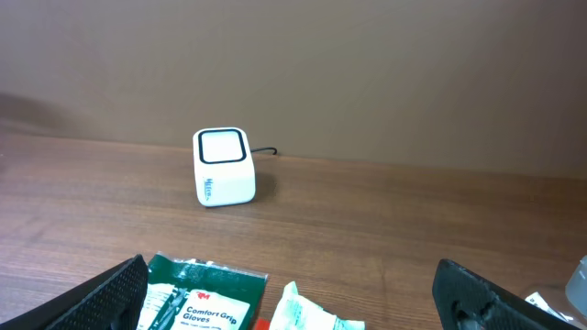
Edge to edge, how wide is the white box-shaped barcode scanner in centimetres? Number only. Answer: 8.5
